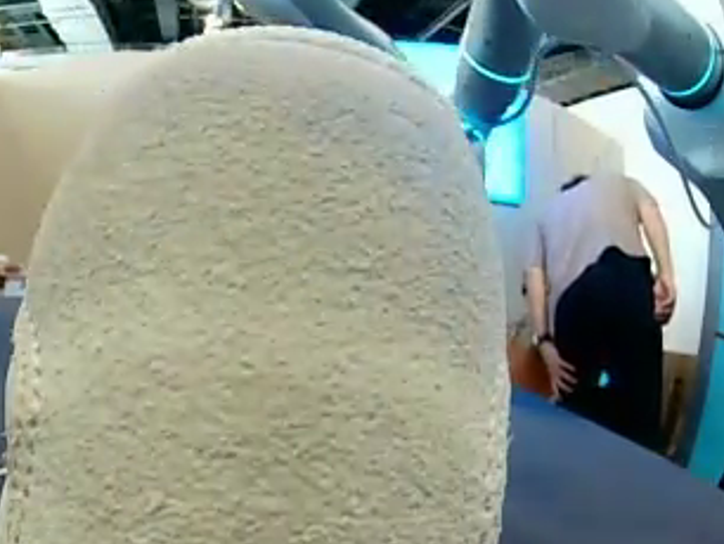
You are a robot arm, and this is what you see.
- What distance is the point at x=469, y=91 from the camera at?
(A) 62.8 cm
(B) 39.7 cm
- (A) 62.8 cm
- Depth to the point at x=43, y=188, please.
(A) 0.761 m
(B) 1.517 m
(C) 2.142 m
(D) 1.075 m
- (C) 2.142 m
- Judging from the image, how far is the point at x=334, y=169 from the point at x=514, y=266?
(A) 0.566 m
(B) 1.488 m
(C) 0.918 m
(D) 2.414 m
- (D) 2.414 m
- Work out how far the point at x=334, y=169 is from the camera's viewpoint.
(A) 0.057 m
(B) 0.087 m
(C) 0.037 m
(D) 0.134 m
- (A) 0.057 m
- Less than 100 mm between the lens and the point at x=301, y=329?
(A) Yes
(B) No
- (A) Yes
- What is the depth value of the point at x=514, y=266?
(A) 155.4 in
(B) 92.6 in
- (B) 92.6 in
